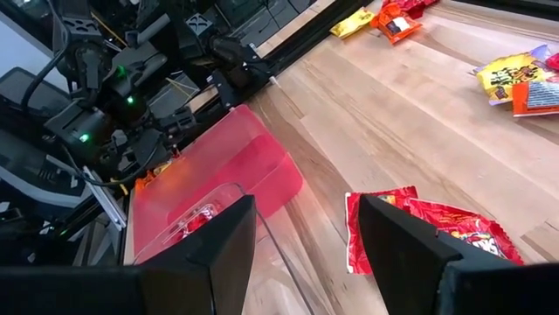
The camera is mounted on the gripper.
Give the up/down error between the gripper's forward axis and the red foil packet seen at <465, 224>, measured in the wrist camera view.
8.5 centimetres down.
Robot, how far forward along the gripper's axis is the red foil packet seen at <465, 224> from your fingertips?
11.3 centimetres.
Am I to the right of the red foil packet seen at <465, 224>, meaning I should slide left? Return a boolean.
False
